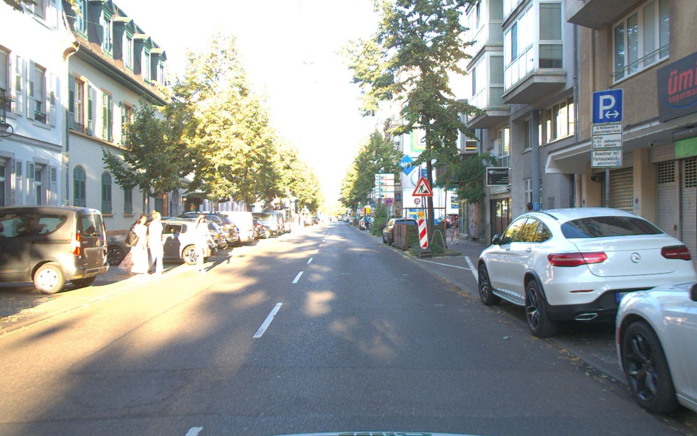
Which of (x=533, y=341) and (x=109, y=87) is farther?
(x=109, y=87)

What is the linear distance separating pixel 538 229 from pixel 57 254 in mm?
9440

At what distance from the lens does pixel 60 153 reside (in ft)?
83.2

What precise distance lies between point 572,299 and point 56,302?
9.53 m

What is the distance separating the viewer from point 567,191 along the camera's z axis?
2164 cm

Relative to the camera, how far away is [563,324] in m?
7.45

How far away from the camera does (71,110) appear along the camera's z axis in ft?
86.7

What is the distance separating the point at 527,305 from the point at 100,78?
90.3ft

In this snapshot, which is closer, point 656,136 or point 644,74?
point 656,136

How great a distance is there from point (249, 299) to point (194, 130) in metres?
24.5

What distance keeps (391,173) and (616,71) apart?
43832mm

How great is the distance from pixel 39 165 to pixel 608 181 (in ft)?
69.8

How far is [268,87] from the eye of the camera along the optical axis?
36.1 metres

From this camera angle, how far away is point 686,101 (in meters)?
10.8

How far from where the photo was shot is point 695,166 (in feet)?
49.1

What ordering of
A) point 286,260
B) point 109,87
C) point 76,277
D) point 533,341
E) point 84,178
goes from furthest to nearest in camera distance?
point 109,87, point 84,178, point 286,260, point 76,277, point 533,341

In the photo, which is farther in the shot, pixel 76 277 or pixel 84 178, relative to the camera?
pixel 84 178

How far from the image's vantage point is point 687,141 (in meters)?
11.3

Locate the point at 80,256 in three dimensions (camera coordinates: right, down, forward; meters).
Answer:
(-5.81, 0.85, 12.44)

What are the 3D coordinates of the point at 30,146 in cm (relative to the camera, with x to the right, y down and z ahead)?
(-1261, -253, 2283)

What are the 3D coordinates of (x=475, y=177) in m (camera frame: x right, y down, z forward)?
(6.24, -1.79, 30.10)

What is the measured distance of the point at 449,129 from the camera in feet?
73.4

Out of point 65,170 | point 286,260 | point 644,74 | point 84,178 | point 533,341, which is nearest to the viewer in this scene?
point 533,341
